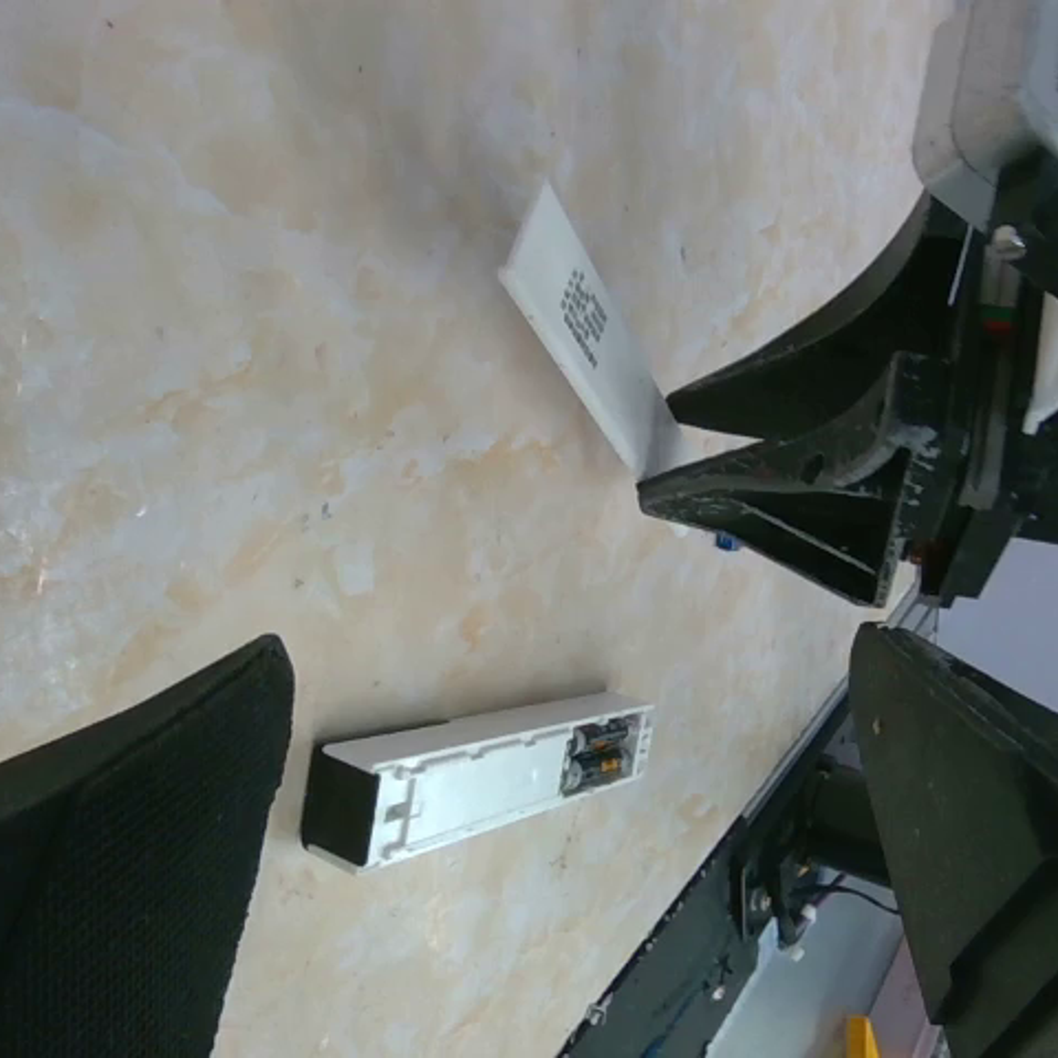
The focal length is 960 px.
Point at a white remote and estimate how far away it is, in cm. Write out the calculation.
Position in the image: (472, 774)
Opposite edges: (466, 716), (487, 829)
Apparent size = √((487 − 466)² + (829 − 716)²) = 115 px
Physical size ≈ 3.3 cm
Distance from the camera = focal length × physical size ÷ apparent size = 960 × 3.3 ÷ 115 = 27.5 cm
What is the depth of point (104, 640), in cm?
19.5
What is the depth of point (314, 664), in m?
0.244
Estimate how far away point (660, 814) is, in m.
0.436
